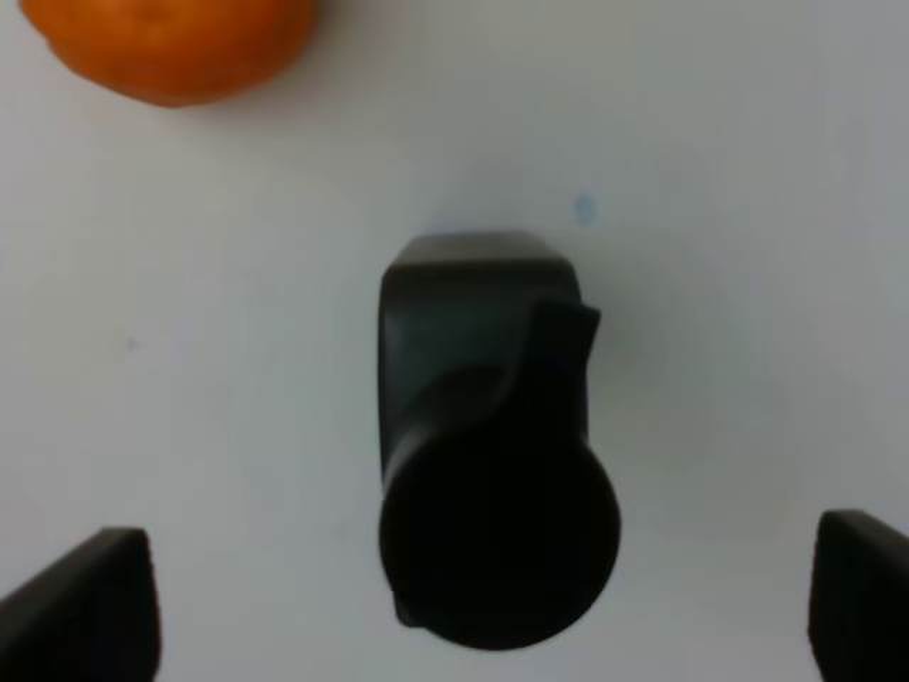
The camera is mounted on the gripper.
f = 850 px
Does the fruit located at (168,53) lie left or right of the jaws?
[1] left
[2] right
[1]
how far till the fingertips are even with the fruit located at (168,53)
[1] 3.4 cm
[2] 5.7 cm
[3] 15.5 cm
[4] 9.4 cm
[4]
How far is the fruit located at (168,53) from the tool's pointing line, up or down, in the wrist camera image?
[1] 6.2 cm up
[2] 6.2 cm down
[1]
